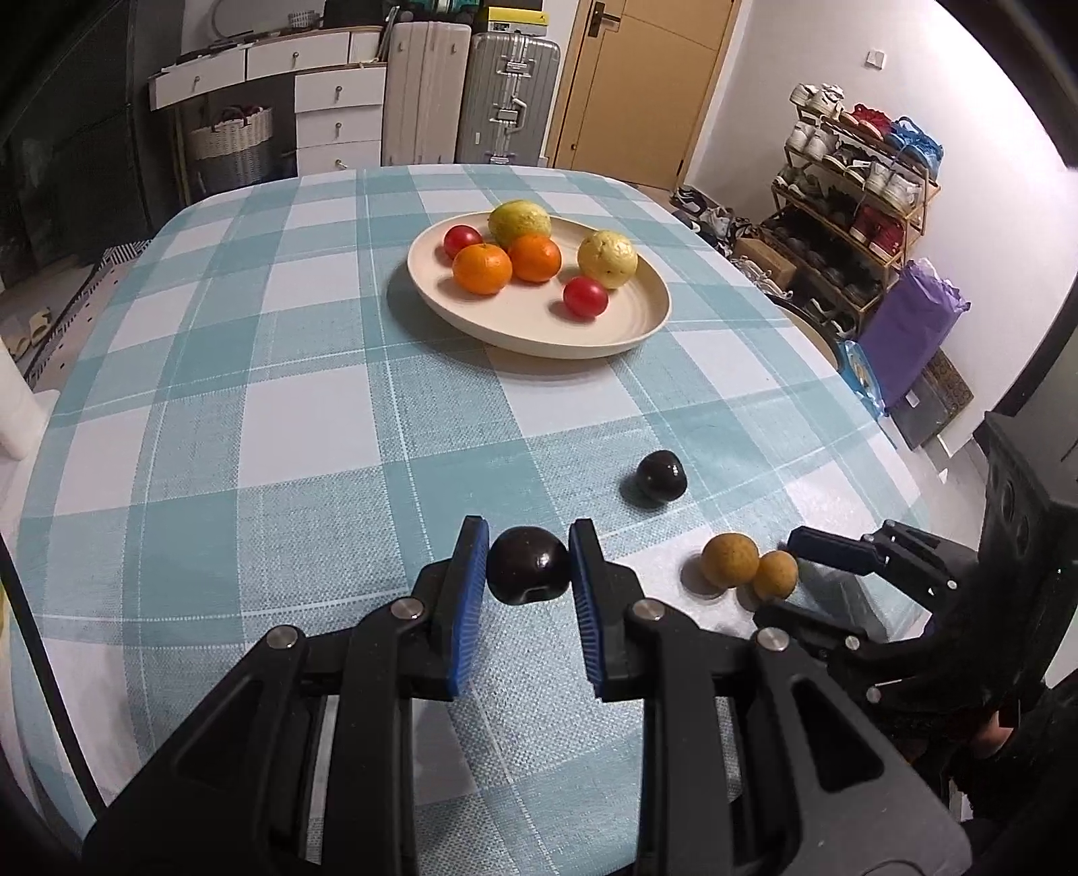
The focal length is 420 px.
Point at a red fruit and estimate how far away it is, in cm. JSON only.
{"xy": [581, 296], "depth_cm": 32.2}
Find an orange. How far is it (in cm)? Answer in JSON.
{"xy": [480, 265], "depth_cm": 31.6}
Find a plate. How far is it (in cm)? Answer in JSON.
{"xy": [529, 321], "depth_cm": 32.8}
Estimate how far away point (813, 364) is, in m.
0.402
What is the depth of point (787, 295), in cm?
146.9
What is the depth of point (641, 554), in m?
0.219
